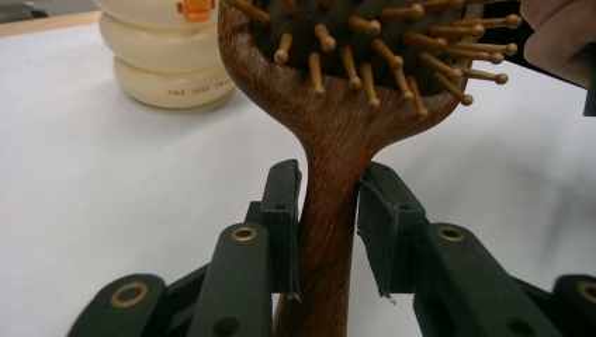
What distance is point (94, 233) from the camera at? It's about 16.8 cm away.
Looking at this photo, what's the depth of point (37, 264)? Depth: 15.3 cm.
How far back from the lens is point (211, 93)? It's roughly 25.0 cm from the lens.
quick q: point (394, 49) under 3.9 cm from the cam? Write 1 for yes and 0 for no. 0
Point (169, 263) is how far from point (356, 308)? It's about 10.1 cm.
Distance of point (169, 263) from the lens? I'd say 16.2 cm.
